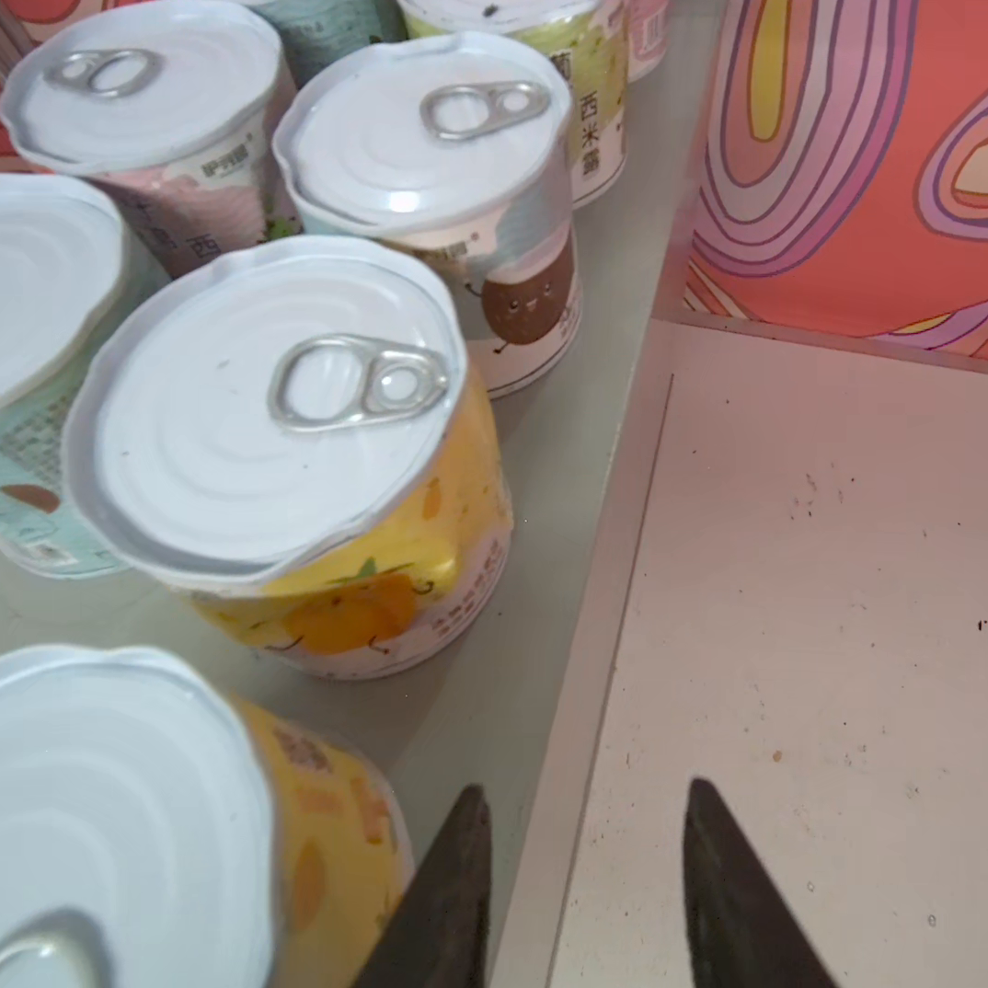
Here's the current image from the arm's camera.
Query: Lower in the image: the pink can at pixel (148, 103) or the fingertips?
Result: The fingertips
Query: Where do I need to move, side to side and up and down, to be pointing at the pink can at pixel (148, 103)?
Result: 11.4 cm to the left; 9.4 cm up
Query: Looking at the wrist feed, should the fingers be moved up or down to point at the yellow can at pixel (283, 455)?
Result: Up
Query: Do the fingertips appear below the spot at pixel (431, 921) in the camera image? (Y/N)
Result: N
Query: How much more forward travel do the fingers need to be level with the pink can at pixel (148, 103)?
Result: Approximately 13.2 cm
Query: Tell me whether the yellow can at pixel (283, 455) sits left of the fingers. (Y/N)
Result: Y
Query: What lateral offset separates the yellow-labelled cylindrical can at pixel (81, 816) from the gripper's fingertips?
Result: 6.5 cm to the left
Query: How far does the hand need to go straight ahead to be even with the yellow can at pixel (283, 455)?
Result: Approximately 4.0 cm
